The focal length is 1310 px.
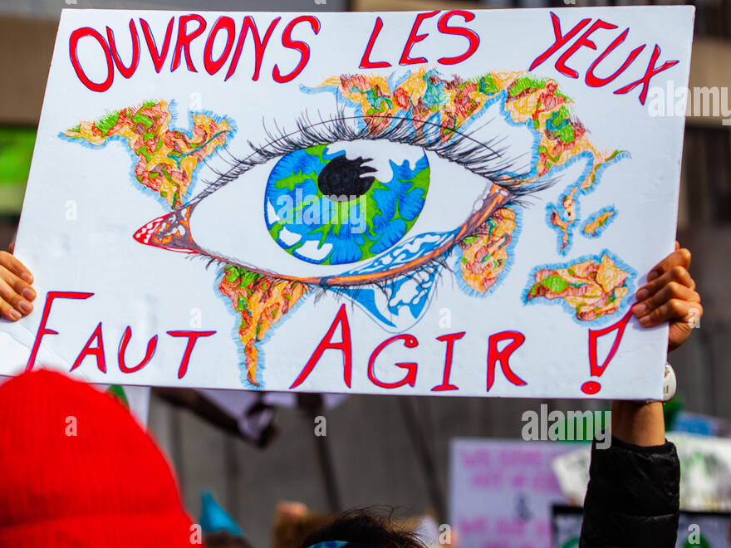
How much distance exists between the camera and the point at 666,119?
2272mm

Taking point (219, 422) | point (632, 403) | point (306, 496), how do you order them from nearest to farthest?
point (632, 403), point (219, 422), point (306, 496)

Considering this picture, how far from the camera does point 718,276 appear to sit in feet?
52.6

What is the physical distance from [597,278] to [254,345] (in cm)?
58

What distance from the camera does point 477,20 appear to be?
241cm

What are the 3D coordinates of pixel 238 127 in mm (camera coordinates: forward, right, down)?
(2345, -228, -264)

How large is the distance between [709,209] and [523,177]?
32.7 m

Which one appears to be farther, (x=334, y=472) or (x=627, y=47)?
(x=334, y=472)

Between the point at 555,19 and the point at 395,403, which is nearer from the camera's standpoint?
the point at 555,19

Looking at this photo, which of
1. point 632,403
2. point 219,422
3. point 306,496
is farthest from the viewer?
point 306,496

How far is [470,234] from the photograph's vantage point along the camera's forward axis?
2278 millimetres

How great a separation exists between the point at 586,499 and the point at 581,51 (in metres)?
0.79

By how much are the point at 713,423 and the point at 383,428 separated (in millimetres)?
3752

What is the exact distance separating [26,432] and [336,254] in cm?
77

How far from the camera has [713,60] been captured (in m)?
33.4

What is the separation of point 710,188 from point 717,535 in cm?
3000

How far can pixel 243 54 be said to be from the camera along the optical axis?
7.79 feet

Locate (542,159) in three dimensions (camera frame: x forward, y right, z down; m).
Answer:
(2.31, 0.31, -0.20)

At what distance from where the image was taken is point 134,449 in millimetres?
1670

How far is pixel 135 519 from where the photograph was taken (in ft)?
5.40

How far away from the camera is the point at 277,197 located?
2.33m

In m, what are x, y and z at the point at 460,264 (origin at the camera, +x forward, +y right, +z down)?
(2.25, 0.16, -0.02)

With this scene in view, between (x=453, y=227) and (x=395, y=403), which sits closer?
(x=453, y=227)
